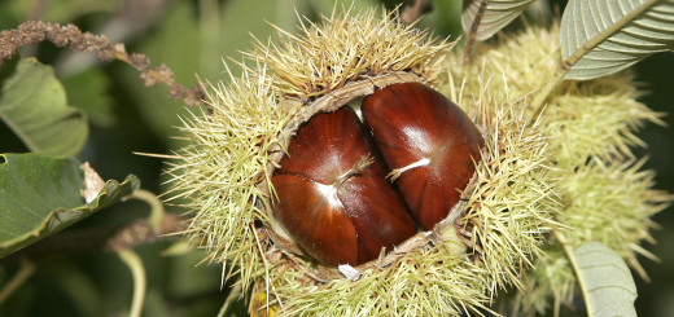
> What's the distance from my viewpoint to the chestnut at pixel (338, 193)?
18.0 centimetres.
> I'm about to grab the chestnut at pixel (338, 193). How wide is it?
2.9 centimetres.
